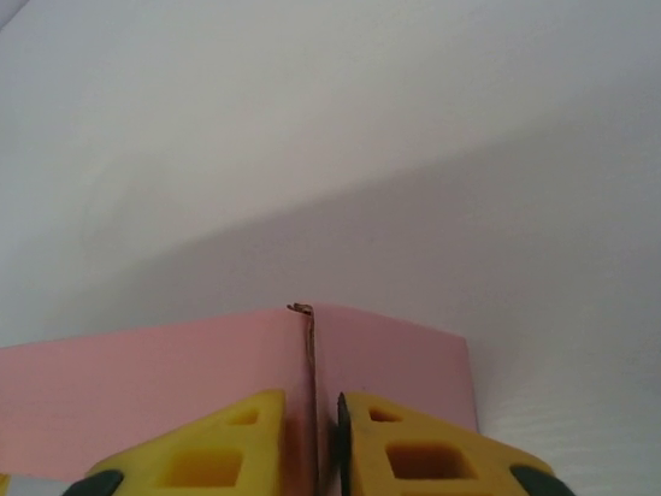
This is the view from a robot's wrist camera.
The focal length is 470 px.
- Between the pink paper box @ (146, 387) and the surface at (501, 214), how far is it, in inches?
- 5.2 in.
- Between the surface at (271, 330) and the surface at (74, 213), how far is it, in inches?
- 12.1 in.
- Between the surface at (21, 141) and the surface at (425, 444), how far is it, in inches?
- 18.9 in.
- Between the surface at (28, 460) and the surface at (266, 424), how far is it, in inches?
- 3.9 in.
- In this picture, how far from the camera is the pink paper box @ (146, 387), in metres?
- 0.110 m.
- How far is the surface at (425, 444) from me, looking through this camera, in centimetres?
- 7.3 cm.
